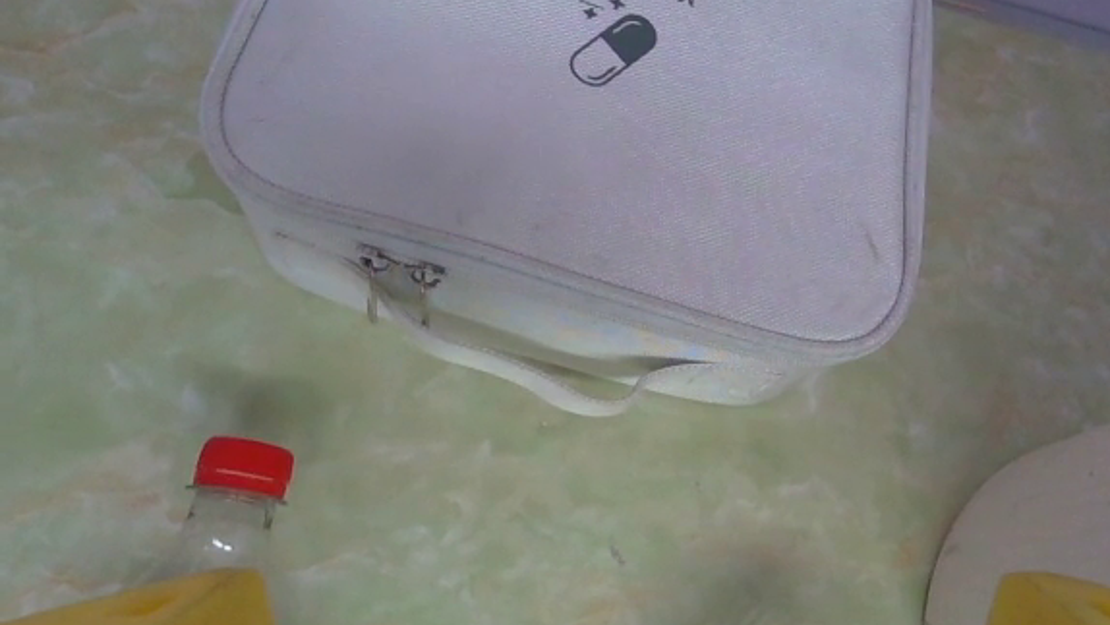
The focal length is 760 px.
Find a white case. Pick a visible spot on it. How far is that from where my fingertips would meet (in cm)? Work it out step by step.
Where the fingertips would meet: at (627, 562), depth ~ 9.5 cm
White case: at (586, 117), depth ~ 27.0 cm
Forward = object depth - fingertip depth = 27.0 - 9.5 = 17.5 cm
Right of the fingertips ~ -1.2 cm
Down from the fingertips ~ -10.3 cm
Total distance = sqrt(forward**2 + right**2 + down**2) = sqrt(17.5**2 + (-1.2)**2 + (-10.3)**2) = 20.3 cm
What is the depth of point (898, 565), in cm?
33.5
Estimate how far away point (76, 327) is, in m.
0.295
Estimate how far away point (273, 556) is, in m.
0.284
